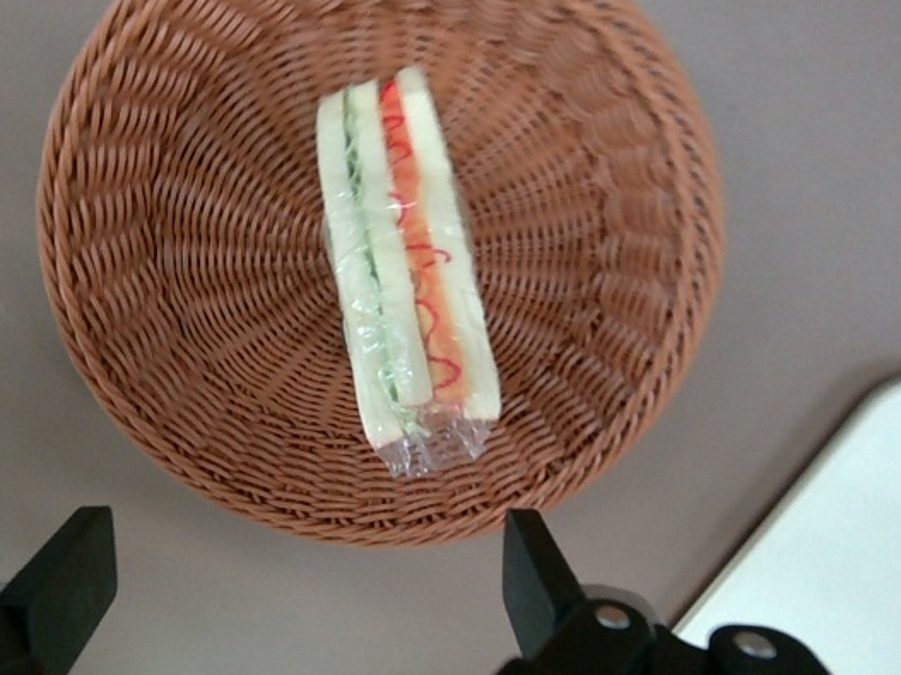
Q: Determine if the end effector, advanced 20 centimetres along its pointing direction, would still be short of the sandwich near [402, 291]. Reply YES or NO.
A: NO
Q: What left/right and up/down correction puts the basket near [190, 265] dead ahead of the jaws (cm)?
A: left 7.5 / up 4.3
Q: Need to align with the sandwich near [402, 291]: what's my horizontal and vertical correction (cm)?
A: right 2.6 / up 4.5
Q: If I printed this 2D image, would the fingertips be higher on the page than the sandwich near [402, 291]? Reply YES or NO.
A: NO
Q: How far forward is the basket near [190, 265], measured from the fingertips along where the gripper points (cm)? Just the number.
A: 18.3
